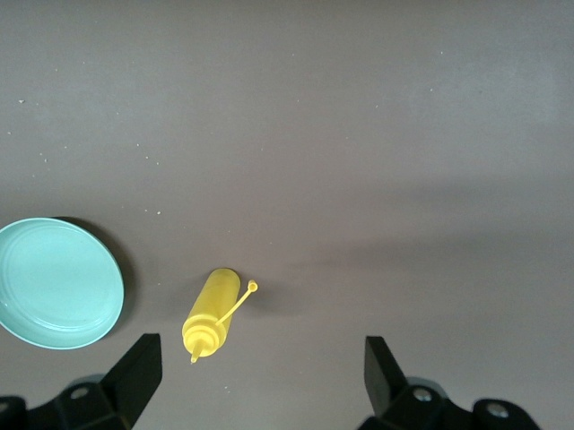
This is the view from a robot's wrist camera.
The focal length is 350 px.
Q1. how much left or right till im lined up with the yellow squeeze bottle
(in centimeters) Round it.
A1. left: 7

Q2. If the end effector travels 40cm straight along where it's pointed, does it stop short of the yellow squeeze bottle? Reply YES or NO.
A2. NO.

